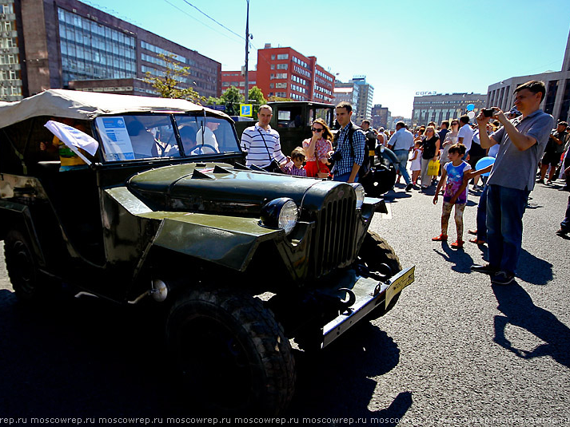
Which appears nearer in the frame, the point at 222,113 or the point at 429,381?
the point at 429,381

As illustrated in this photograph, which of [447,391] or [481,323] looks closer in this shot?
[447,391]

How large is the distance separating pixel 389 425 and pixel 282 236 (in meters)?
1.33

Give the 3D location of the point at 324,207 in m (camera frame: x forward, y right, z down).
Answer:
(2.38, 0.26, -0.04)

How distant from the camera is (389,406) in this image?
2306 mm

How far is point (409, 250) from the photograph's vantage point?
211 inches

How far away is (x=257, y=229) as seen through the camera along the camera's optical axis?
201 cm

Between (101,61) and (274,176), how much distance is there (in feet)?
247

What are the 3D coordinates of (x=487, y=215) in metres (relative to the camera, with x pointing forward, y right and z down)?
(4.38, 2.48, 0.03)

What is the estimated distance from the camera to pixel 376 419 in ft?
7.22

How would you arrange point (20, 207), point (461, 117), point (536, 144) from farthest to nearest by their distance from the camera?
point (461, 117)
point (536, 144)
point (20, 207)

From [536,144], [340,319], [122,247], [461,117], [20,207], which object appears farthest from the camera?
[461,117]

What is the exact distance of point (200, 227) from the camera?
80.9 inches

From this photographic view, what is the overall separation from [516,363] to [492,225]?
1.98 m

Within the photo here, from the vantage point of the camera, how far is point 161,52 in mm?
76030

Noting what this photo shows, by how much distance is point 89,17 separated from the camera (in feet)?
195

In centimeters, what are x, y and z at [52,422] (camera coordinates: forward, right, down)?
(209, -139, 125)

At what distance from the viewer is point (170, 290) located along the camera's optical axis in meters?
2.29

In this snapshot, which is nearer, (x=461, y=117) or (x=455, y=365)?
(x=455, y=365)

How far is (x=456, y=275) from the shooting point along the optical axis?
4.47 m

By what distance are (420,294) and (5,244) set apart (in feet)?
14.7

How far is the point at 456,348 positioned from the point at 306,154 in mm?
4532

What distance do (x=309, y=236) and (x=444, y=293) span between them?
244 centimetres
